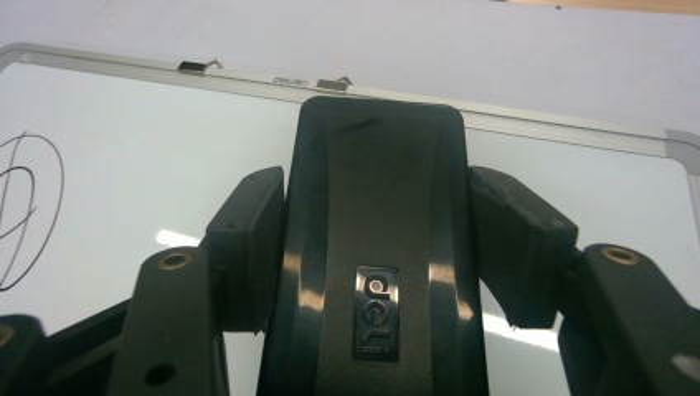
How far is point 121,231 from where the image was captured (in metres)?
0.18

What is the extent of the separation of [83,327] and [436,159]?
0.276 feet

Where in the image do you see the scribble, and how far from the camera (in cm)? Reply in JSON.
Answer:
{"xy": [25, 205], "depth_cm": 19.5}

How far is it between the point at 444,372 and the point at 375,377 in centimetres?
1.4

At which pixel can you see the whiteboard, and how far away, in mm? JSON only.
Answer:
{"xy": [124, 165], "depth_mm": 202}

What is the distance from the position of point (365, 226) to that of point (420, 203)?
1.5cm

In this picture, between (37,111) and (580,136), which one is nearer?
(580,136)

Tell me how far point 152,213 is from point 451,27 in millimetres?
225

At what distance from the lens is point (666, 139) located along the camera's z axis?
0.18 metres

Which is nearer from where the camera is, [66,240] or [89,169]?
[66,240]

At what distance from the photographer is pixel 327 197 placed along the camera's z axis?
91mm

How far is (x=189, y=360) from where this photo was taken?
0.05m

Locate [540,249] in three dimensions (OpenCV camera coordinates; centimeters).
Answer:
(3.7, 1.0, 7.0)

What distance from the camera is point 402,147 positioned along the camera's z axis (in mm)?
97

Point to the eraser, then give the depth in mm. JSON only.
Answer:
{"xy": [375, 248], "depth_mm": 84}

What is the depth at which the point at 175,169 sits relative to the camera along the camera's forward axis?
0.20 m

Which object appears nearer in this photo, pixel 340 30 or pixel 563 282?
pixel 563 282

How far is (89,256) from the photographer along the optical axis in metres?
0.18

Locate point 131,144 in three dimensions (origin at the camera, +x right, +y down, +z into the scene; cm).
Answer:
(-12.8, -3.1, 20.9)

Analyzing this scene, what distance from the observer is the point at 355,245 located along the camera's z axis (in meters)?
0.09
